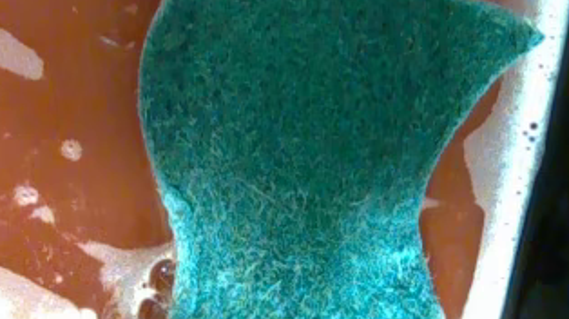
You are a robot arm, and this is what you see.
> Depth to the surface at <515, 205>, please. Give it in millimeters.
Somewhere near 135 millimeters.
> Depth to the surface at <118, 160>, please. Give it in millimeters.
Somewhere near 129 millimeters.
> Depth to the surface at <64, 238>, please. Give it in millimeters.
Somewhere near 131 millimeters.
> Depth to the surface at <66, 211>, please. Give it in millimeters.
Somewhere near 130 millimeters.
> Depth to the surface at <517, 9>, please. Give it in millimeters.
Somewhere near 128 millimeters.
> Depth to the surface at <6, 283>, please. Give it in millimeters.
Somewhere near 132 millimeters.
